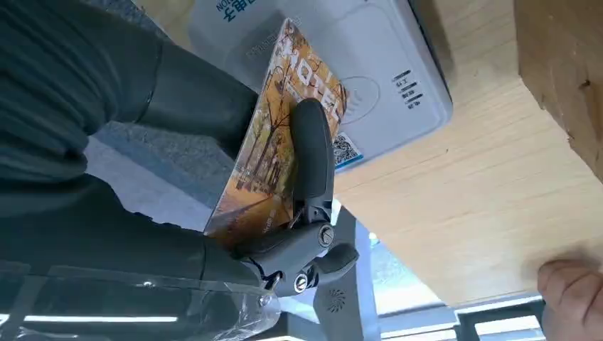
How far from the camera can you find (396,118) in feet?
0.587

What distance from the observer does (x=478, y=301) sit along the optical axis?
0.471 m

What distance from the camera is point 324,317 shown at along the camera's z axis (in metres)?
1.197
